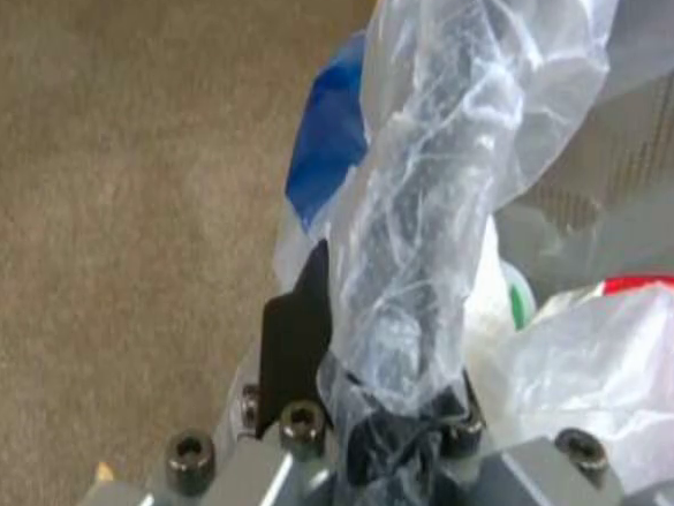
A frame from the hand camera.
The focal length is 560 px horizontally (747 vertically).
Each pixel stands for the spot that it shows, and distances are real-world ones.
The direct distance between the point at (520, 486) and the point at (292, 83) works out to 67.3 cm.
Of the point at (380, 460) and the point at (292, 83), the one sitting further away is the point at (292, 83).
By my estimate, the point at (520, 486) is 8.5 cm from the camera.
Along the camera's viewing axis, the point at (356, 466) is 10.0 cm out.
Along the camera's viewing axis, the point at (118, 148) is 61.2 cm out.
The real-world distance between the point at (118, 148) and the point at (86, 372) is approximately 20.1 cm.
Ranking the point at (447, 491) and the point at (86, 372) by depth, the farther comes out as the point at (86, 372).
